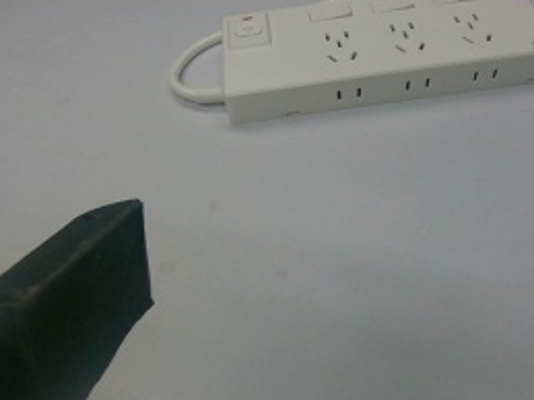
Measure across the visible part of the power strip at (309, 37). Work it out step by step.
Real size ≈ 24.5 cm
Edges: (181, 56), (530, 7)
Size in pixels = √((530 - 181)² + (56 - 7)²) = 352 px
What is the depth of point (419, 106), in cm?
28.5
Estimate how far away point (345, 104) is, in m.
0.285
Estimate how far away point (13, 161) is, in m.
0.279
